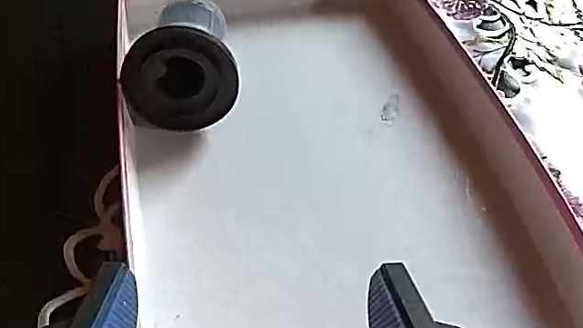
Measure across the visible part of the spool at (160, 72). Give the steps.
Real span ≈ 5.8 cm
Edges: (120, 83), (231, 53)
Apparent span = √((231 - 120)² + (83 - 53)²) = 115 px
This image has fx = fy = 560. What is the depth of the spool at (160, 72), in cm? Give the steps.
Depth = focal length × real span / apparent span = 560 × 5.8 / 115 = 28.2 cm
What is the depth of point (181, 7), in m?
0.30
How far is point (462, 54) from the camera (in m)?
0.30
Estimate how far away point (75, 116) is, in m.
0.31
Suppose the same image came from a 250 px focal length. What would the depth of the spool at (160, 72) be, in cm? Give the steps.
Depth = focal length × real span / apparent span = 250 × 5.8 / 115 = 12.6 cm
